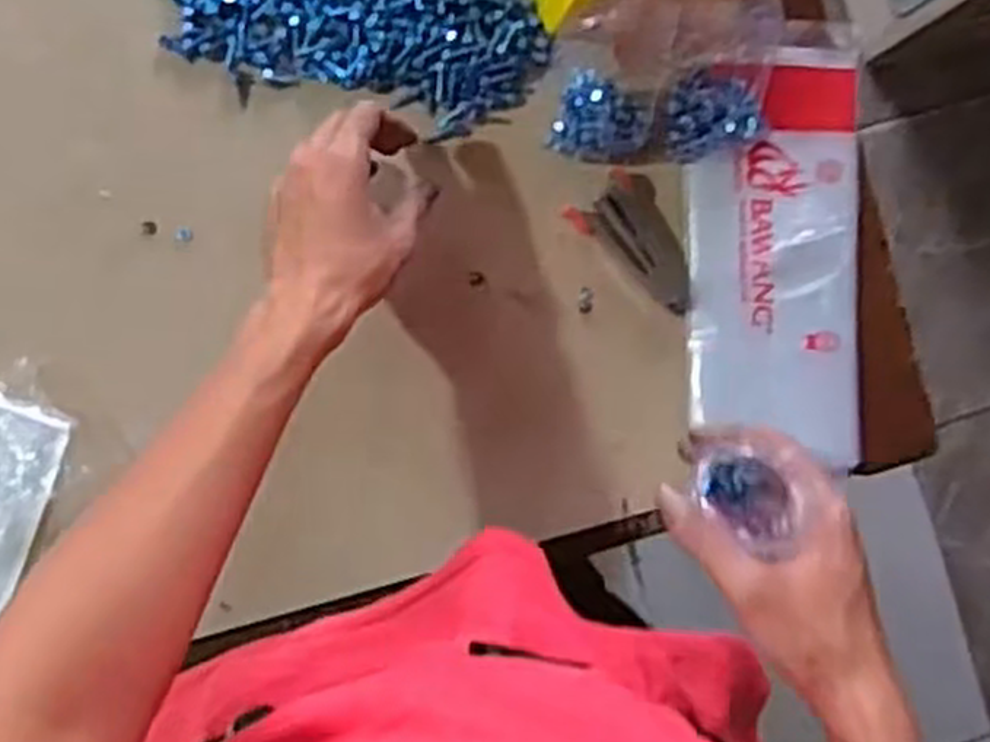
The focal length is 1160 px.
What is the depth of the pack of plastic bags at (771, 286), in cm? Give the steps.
Opposite edges: (794, 44), (794, 446)
Actual span ≈ 24.8 cm
Span in pixels = 446 - 44 = 402 px
Distance from the camera = focal length × actual span / span in pixels = 1160 × 24.8 / 402 = 71.6 cm
